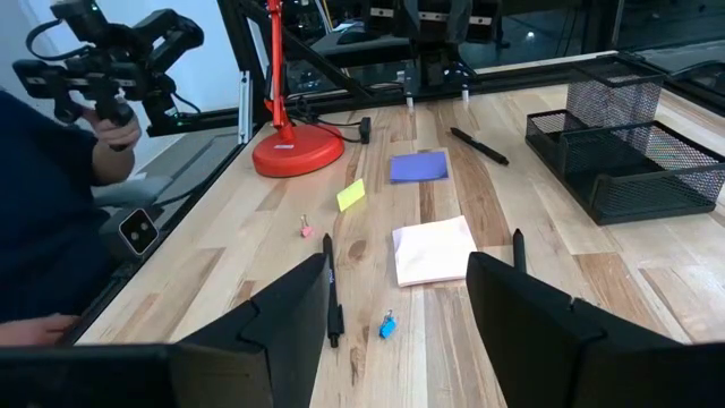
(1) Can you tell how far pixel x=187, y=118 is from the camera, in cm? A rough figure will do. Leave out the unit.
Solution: 82
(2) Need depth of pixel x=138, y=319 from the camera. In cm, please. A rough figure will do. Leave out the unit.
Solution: 35
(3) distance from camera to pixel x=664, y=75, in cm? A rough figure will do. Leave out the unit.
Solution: 41
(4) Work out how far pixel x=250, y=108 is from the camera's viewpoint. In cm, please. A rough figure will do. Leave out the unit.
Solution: 71
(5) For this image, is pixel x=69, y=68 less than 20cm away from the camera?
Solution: no
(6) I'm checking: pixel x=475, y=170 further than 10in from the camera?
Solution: yes
